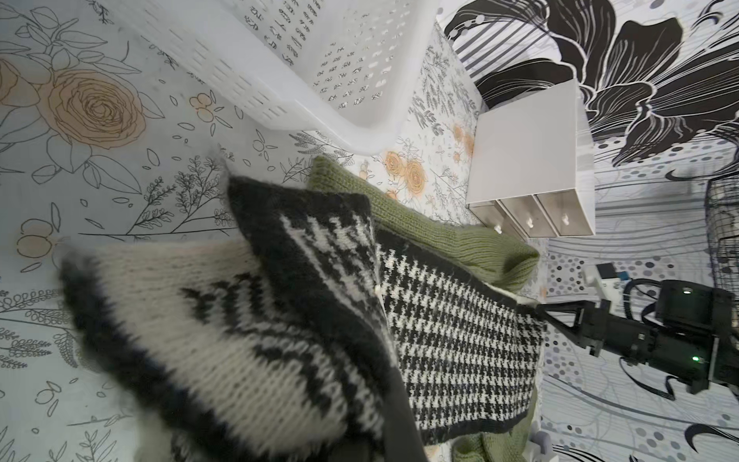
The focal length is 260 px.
Do you think the surface at x=540, y=234 or the surface at x=553, y=250 is closer to the camera?
a: the surface at x=553, y=250
b: the surface at x=540, y=234
Answer:
b: the surface at x=540, y=234
how far past the surface at x=439, y=321 is the surface at x=511, y=401, depth-wise
a: 0.13m
b: 0.21m
Answer:
a: 0.13m
So which is further, the surface at x=667, y=109 or the surface at x=520, y=179?
a: the surface at x=667, y=109
b: the surface at x=520, y=179
Answer:
a: the surface at x=667, y=109
How far into the scene is the surface at x=563, y=323, counting from the camera?
a: 0.22m
b: 0.46m
Answer:
b: 0.46m
